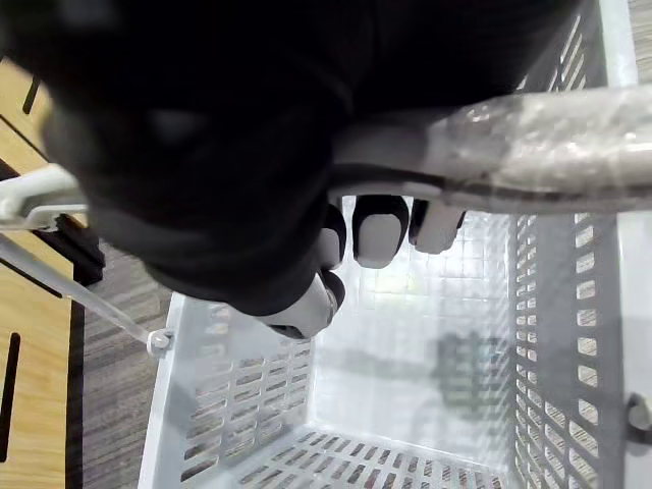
Quick one: depth of the basket at x=234, y=429? Round it. Answer in a sentence. Write "missing" for anything that's not in the picture.
Seen from the camera, the basket at x=234, y=429 lies at a depth of 26 cm.
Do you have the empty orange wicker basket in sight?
No
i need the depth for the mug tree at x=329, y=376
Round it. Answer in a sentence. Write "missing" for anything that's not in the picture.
missing
